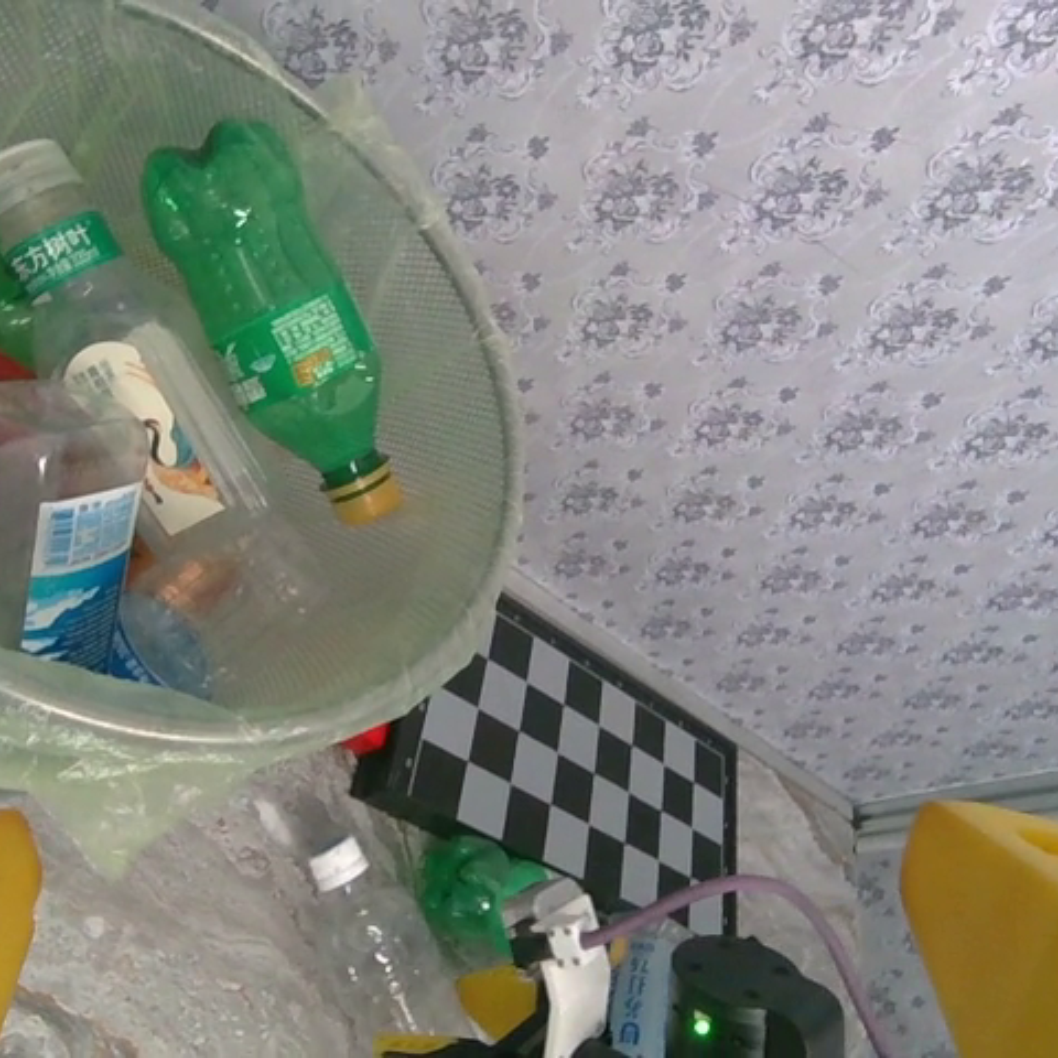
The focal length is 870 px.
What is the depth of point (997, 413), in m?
0.546
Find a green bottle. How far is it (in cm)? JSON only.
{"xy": [225, 203], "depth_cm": 31.7}
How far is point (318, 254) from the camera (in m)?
0.336
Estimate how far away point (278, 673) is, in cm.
34.2
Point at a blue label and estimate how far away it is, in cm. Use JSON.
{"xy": [87, 530], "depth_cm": 28.6}
